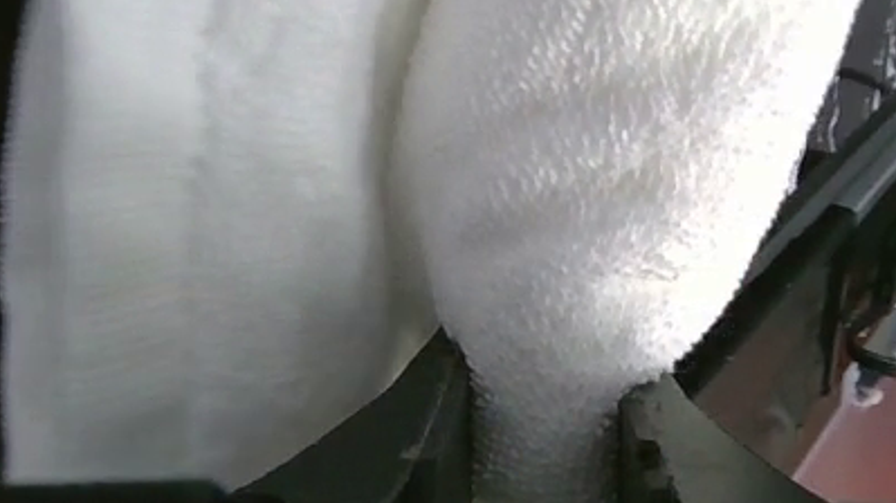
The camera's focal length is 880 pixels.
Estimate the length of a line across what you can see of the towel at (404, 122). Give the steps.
Real size ~ 10.0 cm
Edge pixels: (13, 118), (808, 127)
Apparent size = sqrt((808 - 13)**2 + (127 - 118)**2) = 795 px
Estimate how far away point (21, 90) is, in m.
0.101
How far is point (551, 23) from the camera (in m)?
0.111
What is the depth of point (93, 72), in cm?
10.2
